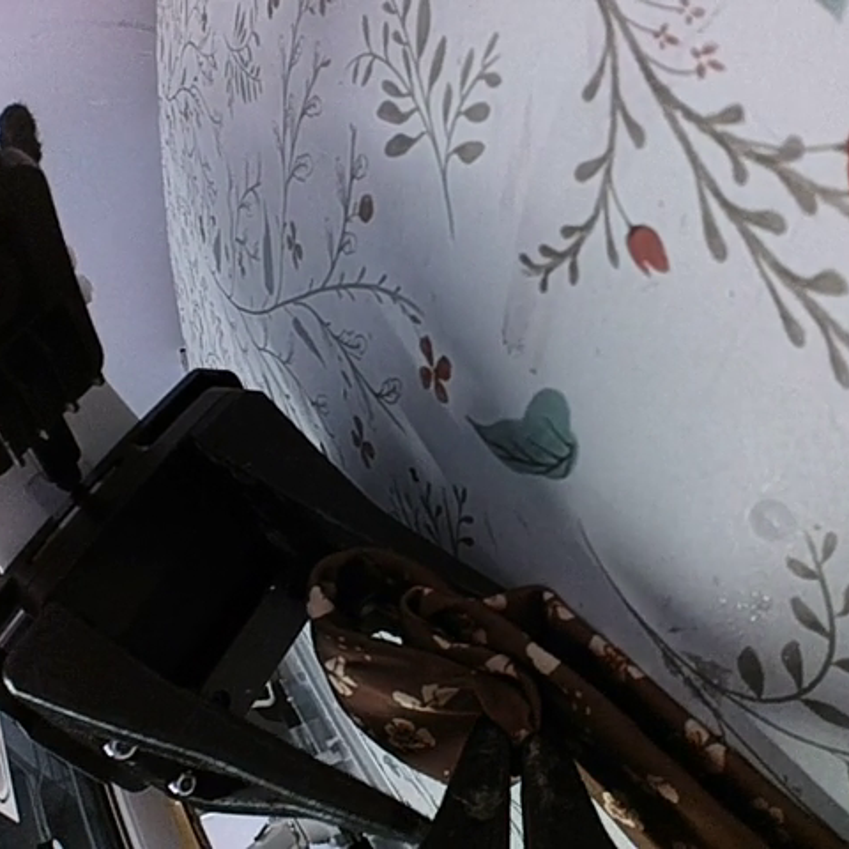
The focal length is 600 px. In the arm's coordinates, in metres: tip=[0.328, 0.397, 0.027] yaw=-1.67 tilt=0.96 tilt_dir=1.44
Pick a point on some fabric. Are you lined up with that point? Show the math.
Fabric: pixel (510, 658)
Where the gripper would land, going straight down: (514, 728)
Offset right in the image ≈ -0.001 m
Offset up in the image ≈ 0.015 m
Image right, in the arm's axes = (cos(yaw), sin(yaw)) = (cos(-1.67), sin(-1.67)) = (-0.099, -0.995)
Image up, in the arm's axes = (-sin(yaw), cos(yaw)) = (0.995, -0.099)
Move = offset right × image right + offset up × image up = -0.001 × (-0.099, -0.995) + 0.015 × (0.995, -0.099) = (0.015, 0.000) m
Target = tip + move = (0.328, 0.397) + (0.015, 0.000) = (0.343, 0.397) m
Distance to move = √(0.015² + 0.000²) = 0.015 m
Lined up (within 0.02 m)? 0.015 < 0.02, so yes
